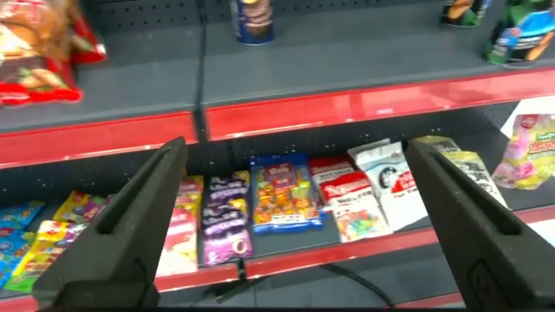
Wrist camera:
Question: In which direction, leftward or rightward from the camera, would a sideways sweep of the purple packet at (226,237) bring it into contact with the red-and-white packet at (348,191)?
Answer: Rightward

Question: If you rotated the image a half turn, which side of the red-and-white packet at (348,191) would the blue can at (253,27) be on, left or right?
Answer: Right

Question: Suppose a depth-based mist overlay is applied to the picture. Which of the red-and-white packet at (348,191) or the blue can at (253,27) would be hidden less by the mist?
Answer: The blue can

